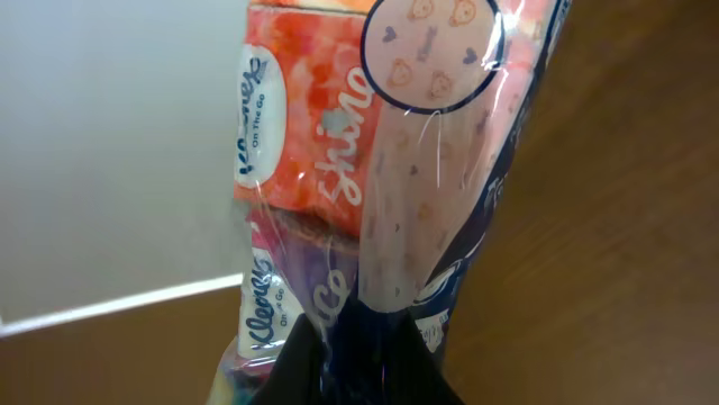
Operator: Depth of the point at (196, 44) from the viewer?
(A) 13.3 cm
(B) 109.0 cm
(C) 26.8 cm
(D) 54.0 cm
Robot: (C)
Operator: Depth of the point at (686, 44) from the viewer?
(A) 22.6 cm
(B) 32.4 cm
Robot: (A)
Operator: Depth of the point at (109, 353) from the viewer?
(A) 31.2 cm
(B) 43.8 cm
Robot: (B)
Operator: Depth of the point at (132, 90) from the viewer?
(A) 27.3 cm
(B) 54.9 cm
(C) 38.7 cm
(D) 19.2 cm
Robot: (A)
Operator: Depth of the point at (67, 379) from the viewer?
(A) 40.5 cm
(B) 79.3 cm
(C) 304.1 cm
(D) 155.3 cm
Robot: (A)
